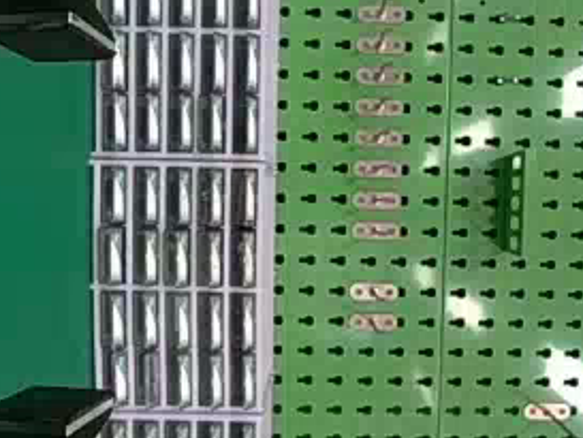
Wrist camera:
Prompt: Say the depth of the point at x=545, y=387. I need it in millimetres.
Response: 727 millimetres

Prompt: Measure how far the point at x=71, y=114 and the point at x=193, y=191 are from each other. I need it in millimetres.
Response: 163 millimetres

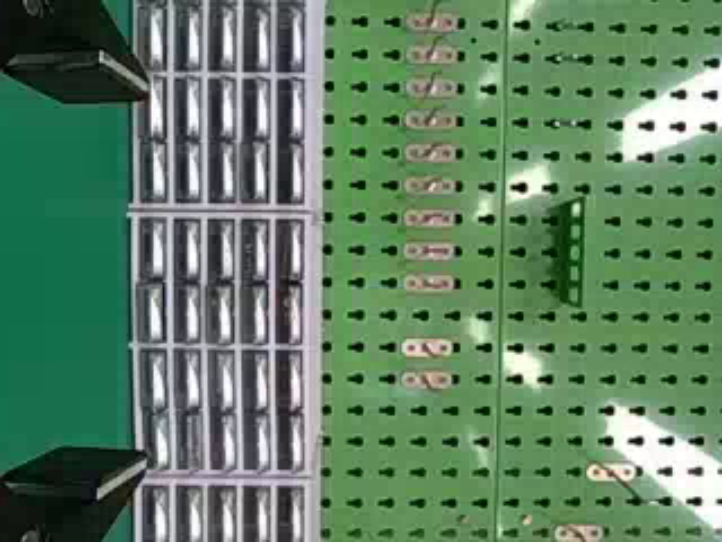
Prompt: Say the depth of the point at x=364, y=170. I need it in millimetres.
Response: 749 millimetres

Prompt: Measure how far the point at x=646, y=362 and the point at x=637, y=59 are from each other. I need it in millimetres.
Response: 472 millimetres

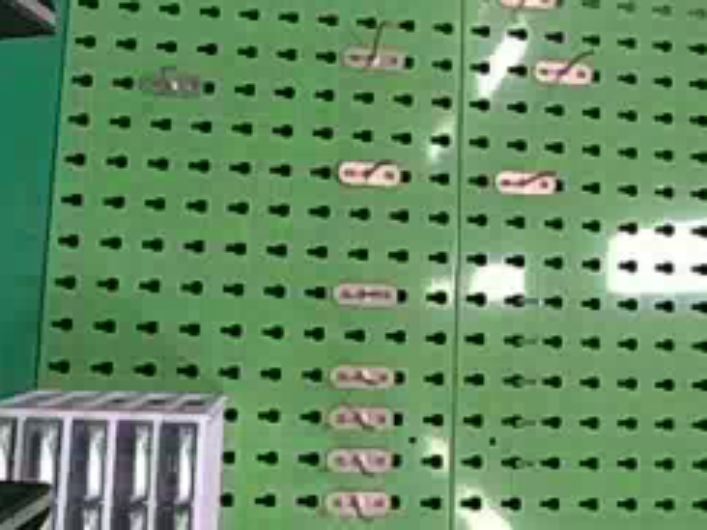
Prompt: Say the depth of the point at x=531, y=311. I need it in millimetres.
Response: 786 millimetres

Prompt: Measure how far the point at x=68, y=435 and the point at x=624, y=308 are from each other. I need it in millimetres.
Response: 664 millimetres

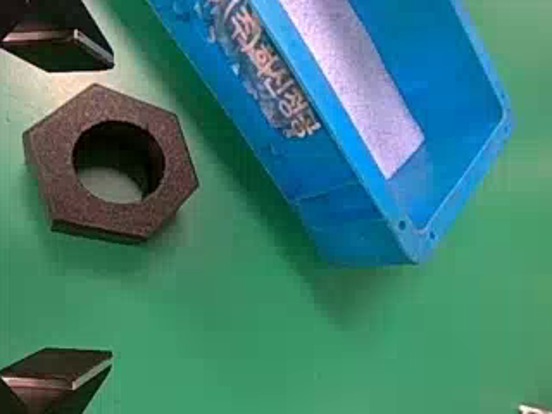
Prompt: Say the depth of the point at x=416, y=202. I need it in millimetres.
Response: 320 millimetres

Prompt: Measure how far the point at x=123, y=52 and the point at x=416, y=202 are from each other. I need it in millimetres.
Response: 266 millimetres

